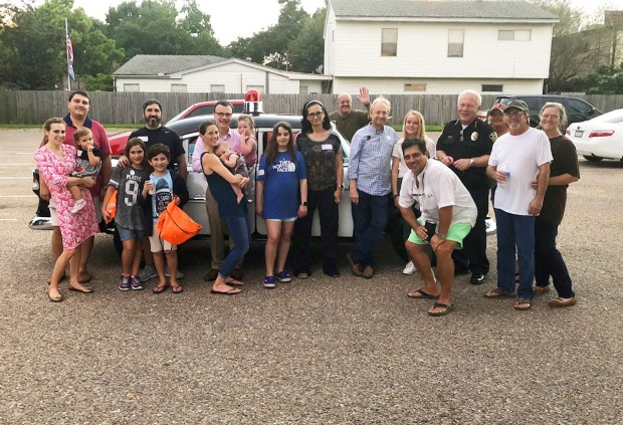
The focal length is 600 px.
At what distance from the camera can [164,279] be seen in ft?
18.6

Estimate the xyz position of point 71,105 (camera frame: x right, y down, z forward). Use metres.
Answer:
(-2.27, -1.01, 5.65)

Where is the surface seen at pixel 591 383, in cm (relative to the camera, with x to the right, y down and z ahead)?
(181, 110, 385)

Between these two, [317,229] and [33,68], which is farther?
[33,68]

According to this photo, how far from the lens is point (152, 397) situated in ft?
11.9

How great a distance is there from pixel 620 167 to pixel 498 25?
62.7 ft

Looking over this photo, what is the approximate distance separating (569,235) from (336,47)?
999 inches

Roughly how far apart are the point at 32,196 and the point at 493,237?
787cm

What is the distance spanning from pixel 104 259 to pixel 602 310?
512 centimetres

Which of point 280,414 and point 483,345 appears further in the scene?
point 483,345

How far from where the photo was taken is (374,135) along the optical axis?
597 cm

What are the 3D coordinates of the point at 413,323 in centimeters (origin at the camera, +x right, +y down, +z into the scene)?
(84, 91, 489)

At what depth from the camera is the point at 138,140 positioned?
18.3 ft

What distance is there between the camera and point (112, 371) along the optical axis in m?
3.98

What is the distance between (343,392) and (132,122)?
1107 inches

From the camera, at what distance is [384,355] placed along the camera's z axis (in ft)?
14.0

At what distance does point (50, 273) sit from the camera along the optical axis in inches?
244

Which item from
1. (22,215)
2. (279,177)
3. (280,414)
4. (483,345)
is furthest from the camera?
(22,215)

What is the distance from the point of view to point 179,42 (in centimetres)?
7156

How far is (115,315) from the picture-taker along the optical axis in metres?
5.01

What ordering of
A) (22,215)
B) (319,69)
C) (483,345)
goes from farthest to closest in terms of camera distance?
(319,69)
(22,215)
(483,345)

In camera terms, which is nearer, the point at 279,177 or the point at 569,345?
the point at 569,345

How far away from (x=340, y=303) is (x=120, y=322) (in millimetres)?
1877
